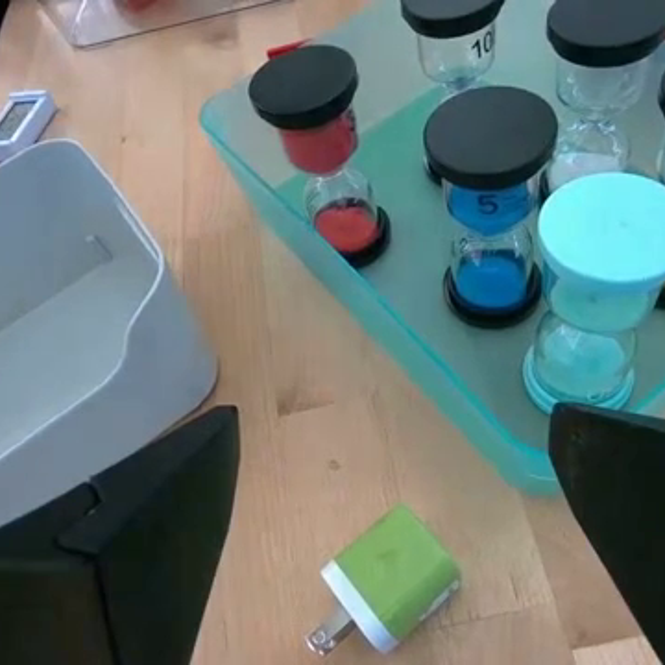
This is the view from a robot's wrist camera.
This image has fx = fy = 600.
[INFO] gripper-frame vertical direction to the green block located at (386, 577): Down.
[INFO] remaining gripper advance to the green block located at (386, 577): 6.4 cm.
